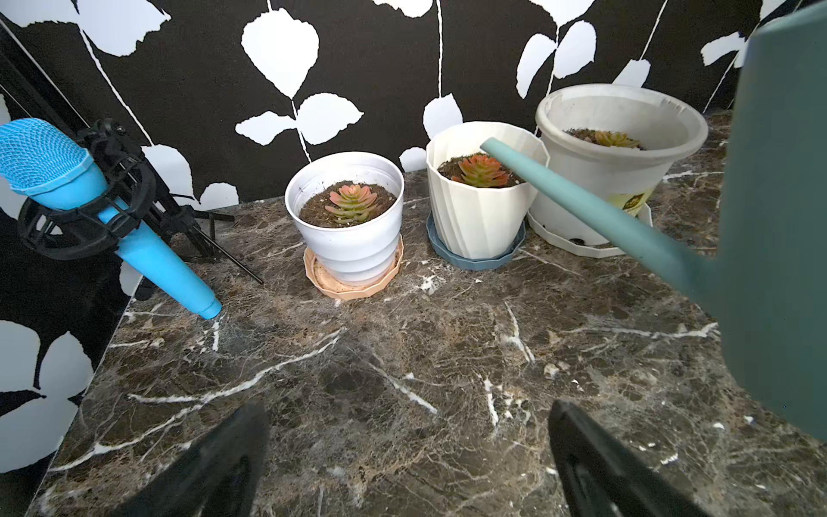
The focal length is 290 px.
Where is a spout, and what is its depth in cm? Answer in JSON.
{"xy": [647, 248], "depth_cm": 17.9}
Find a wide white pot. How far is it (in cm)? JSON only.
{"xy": [354, 252], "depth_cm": 30.6}
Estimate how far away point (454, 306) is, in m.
0.351
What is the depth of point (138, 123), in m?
0.420
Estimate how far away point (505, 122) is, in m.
0.552
